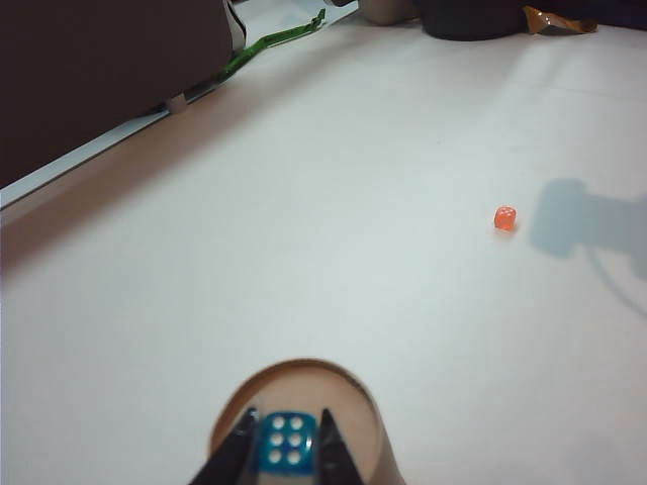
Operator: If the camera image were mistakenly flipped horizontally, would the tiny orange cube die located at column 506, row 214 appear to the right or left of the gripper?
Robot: left
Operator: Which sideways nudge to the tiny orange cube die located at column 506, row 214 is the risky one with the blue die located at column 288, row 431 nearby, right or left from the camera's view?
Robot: left
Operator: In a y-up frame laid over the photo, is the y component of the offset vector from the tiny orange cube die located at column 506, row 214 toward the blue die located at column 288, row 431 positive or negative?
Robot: negative
